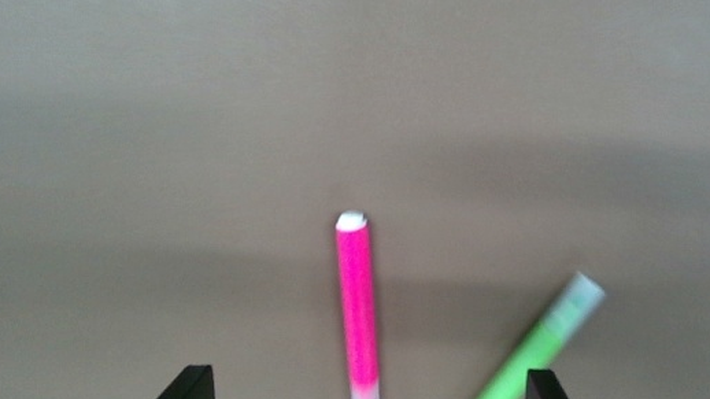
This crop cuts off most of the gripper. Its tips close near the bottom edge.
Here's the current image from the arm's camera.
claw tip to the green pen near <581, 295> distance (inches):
6.0
